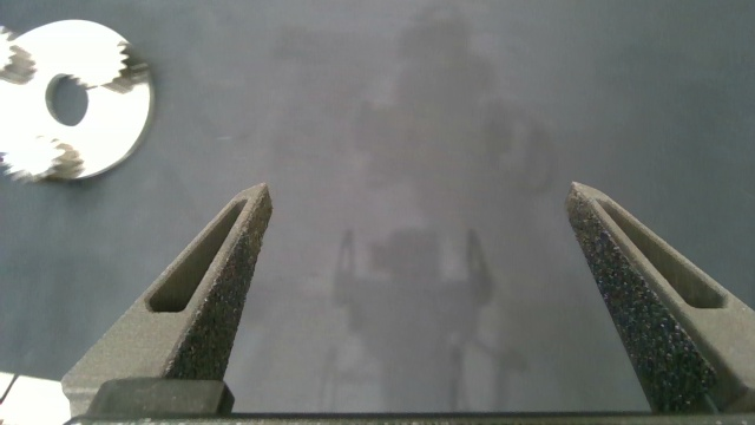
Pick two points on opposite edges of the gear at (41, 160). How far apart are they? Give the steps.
Physical span: about 3.4 cm
Edges: (40, 137), (43, 178)
Span in pixels = sqrt((43 - 40)^2 + (178 - 137)^2) = 41 px
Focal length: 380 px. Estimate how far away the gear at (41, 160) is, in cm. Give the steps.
Depth = focal length * physical span / span in pixels = 380 * 3.4 / 41 = 31.5 cm
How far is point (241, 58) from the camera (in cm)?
33.9
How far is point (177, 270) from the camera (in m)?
0.087
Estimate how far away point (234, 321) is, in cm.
9.6
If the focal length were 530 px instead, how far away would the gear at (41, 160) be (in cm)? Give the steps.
Depth = focal length * physical span / span in pixels = 530 * 3.4 / 41 = 44.0 cm
